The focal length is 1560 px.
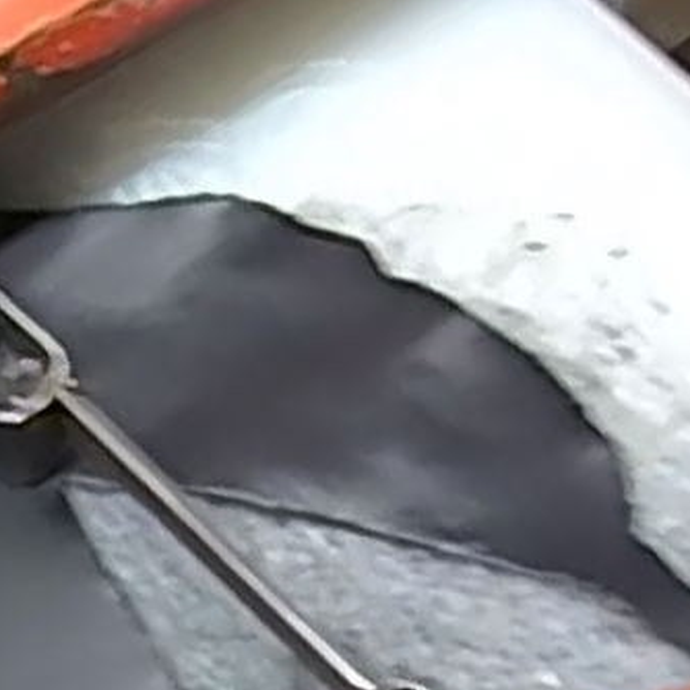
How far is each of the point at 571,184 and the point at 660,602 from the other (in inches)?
4.45

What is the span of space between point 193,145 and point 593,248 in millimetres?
105

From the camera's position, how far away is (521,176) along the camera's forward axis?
405 mm

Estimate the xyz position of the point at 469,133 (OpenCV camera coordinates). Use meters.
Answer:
(0.032, -0.055, 0.412)

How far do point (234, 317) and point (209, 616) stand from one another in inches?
3.09

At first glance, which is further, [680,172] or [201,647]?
[680,172]

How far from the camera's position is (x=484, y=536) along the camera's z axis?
0.35 m

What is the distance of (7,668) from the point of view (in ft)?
1.07

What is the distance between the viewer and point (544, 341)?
38.1 centimetres

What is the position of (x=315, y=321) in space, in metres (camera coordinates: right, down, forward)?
(-0.007, -0.006, 0.382)

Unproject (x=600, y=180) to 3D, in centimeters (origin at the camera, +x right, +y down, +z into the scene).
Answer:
(6.4, -4.1, 40.4)

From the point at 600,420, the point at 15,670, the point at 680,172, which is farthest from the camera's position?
the point at 680,172

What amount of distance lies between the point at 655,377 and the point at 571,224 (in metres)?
0.05

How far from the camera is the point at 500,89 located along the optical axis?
41.9 centimetres

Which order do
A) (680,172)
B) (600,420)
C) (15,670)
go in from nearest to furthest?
1. (15,670)
2. (600,420)
3. (680,172)

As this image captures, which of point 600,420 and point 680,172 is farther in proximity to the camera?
point 680,172

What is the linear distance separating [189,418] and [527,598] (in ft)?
0.29

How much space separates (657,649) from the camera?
0.34 metres

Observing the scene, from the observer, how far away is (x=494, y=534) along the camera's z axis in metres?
0.35

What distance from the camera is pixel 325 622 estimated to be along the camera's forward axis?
1.112 feet

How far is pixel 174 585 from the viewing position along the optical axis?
342 mm

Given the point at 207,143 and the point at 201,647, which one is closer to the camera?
the point at 201,647

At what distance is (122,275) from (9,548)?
7.7cm
